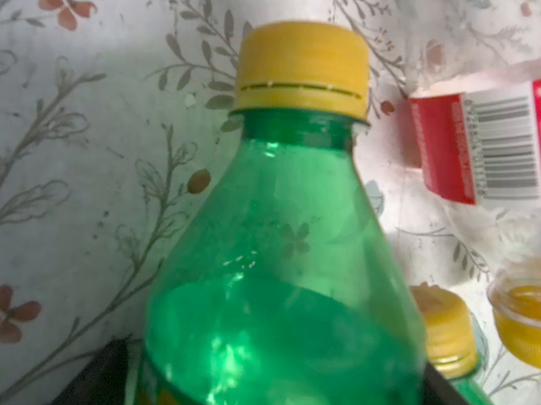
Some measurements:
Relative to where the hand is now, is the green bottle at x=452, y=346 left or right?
right

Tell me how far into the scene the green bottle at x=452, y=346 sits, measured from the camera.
10.6 cm

